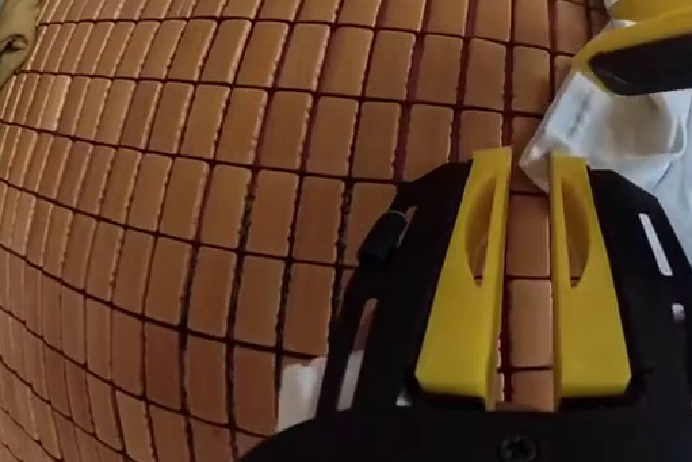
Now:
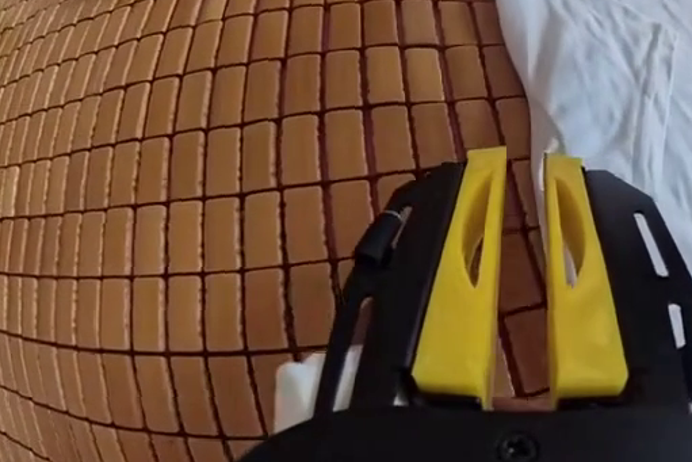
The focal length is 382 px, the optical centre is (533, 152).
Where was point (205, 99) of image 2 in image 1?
[319, 58]
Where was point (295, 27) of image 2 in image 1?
[437, 0]
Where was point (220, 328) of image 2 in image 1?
[303, 324]
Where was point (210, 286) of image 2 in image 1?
[298, 275]
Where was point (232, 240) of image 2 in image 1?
[333, 229]
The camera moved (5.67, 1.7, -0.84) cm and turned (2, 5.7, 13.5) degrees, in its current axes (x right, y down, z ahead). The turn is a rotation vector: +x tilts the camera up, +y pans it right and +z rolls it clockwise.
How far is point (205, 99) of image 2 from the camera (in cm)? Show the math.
Same point in image 1: (319, 58)
Lens distortion: too large to triangulate
Depth by eye ≈ 17.1 cm
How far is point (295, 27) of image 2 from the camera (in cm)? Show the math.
Same point in image 1: (437, 0)
Lens distortion: too large to triangulate
Depth by eye ≈ 20.3 cm
